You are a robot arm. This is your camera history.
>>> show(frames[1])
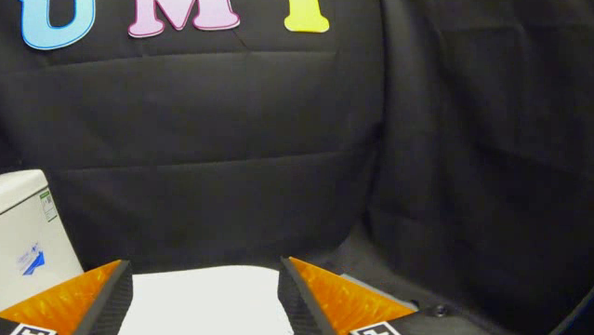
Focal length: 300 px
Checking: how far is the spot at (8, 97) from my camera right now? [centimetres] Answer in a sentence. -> The spot at (8, 97) is at a depth of 60.0 cm.
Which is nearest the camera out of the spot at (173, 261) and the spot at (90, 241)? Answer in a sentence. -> Comparing the spot at (173, 261) and the spot at (90, 241), the smaller distance from the camera belongs to the spot at (90, 241).
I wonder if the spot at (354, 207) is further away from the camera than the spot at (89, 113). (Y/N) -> Y
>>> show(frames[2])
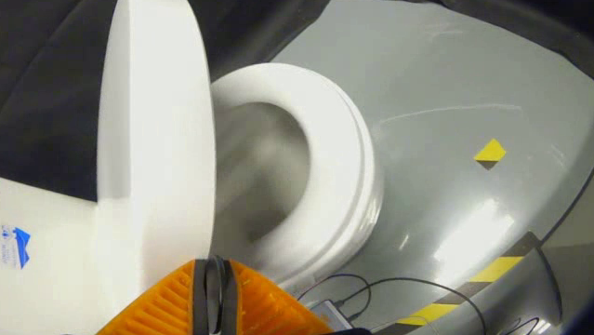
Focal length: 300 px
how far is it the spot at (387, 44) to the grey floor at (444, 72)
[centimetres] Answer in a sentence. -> As the crow flies, the spot at (387, 44) to the grey floor at (444, 72) is 18.8 cm.
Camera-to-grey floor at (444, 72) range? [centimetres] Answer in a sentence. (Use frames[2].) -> The z-distance from the camera to the grey floor at (444, 72) is 64.8 cm.
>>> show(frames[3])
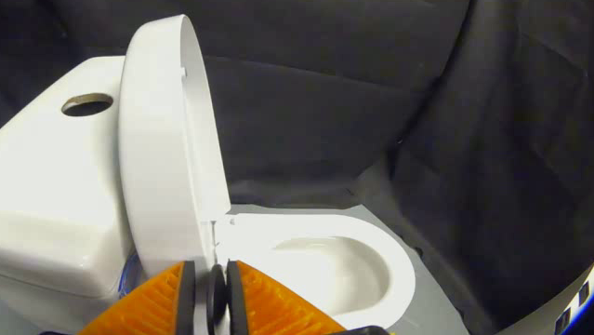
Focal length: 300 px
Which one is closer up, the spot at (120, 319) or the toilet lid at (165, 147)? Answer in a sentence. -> Of the spot at (120, 319) and the toilet lid at (165, 147), the one in front from the camera's view is the spot at (120, 319).
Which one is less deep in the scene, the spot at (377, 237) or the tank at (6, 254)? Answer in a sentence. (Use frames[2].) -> Of the spot at (377, 237) and the tank at (6, 254), the shallower in depth is the tank at (6, 254).
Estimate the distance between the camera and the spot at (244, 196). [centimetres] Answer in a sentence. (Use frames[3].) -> The depth at the spot at (244, 196) is 108.5 cm.
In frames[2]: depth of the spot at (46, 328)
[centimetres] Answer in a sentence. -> Judging by eye, the spot at (46, 328) is 23.0 cm from the camera.
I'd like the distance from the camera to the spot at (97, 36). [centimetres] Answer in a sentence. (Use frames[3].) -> Seen from the camera, the spot at (97, 36) lies at a depth of 53.9 cm.
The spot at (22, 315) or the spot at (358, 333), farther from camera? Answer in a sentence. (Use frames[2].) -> Between the spot at (358, 333) and the spot at (22, 315), the one that lies farther from the camera is the spot at (22, 315).
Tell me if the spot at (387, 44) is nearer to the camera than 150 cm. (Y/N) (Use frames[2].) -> Y
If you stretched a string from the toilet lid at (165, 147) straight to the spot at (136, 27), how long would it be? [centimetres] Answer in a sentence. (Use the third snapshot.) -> The segment joining the toilet lid at (165, 147) and the spot at (136, 27) has a length of 65.1 cm.
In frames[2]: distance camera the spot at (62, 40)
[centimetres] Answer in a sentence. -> The spot at (62, 40) sits 49.2 cm from the camera.
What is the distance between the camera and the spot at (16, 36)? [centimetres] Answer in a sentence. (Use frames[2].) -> The estimated depth of the spot at (16, 36) from the camera is 40.1 cm.
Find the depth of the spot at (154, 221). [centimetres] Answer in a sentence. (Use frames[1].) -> The depth of the spot at (154, 221) is 88.5 cm.
